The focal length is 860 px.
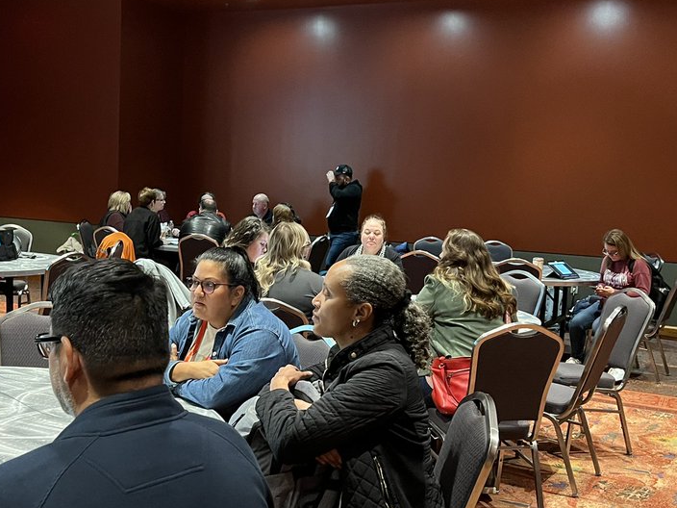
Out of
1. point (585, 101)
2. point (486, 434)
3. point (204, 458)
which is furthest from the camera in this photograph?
point (585, 101)

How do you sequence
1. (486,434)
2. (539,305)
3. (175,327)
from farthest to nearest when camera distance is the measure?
1. (539,305)
2. (175,327)
3. (486,434)

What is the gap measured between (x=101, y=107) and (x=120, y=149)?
626 mm

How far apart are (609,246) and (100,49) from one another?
6.96 m

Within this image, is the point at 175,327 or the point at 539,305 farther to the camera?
the point at 539,305

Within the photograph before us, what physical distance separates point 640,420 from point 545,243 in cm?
457

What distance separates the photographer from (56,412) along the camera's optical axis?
2.46 metres

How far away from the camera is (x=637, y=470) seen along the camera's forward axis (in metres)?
4.79

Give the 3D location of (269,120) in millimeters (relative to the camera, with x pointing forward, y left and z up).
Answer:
(11703, 943, 1815)

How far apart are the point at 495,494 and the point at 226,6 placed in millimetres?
8984

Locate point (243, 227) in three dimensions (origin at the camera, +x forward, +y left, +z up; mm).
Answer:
(5095, 567, 157)

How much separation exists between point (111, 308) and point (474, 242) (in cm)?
278

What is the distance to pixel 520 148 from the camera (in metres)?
10.3

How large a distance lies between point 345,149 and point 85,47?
12.0 ft

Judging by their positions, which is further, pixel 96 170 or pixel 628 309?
pixel 96 170

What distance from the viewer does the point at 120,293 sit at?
4.60 ft

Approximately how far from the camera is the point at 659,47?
9693mm

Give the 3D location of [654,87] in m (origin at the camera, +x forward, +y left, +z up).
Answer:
(9.72, -3.48, 1.84)

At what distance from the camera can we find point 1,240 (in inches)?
253

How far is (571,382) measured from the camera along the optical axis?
4.81m

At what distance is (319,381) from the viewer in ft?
8.17

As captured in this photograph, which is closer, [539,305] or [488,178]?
[539,305]

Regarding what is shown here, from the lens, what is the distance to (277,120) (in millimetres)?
11646
